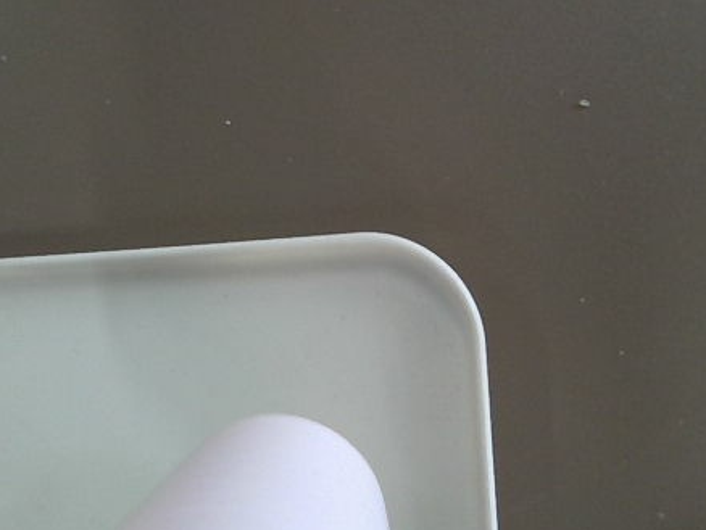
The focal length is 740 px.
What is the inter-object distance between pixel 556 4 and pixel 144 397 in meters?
0.183

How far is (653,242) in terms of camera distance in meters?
0.215

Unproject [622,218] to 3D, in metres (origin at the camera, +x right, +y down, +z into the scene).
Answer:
(0.078, -0.014, 0.217)

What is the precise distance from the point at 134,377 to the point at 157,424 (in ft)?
0.059

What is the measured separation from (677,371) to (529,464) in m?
0.051

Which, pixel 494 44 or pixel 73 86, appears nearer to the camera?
pixel 494 44

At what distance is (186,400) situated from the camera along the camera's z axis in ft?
0.829

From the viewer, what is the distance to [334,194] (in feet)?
0.774

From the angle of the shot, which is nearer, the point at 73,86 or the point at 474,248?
the point at 474,248

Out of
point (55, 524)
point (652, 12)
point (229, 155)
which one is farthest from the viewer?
point (55, 524)

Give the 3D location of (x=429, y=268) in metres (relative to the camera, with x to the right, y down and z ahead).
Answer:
(0.023, 0.001, 0.224)

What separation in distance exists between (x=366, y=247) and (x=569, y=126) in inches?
2.73

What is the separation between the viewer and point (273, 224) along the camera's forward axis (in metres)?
0.241

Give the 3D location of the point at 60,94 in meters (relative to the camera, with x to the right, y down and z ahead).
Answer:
(-0.102, -0.059, 0.256)

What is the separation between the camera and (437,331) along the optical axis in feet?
0.754

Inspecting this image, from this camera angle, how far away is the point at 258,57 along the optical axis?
0.238 metres

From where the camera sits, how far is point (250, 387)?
0.247m

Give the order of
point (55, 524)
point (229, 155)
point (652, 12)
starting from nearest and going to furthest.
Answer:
point (652, 12) < point (229, 155) < point (55, 524)

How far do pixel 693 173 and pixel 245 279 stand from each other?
0.454 feet

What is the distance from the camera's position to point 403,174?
9.07 inches

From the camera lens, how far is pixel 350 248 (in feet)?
0.757

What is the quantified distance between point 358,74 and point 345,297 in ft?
0.229
